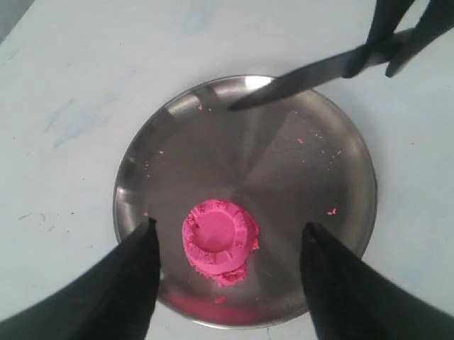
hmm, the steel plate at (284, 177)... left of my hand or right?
right
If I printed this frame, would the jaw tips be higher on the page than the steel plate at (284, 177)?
no
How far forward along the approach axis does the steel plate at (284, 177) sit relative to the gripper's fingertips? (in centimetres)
23
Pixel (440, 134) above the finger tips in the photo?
yes
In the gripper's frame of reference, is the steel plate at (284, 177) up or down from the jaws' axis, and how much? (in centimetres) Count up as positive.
-8
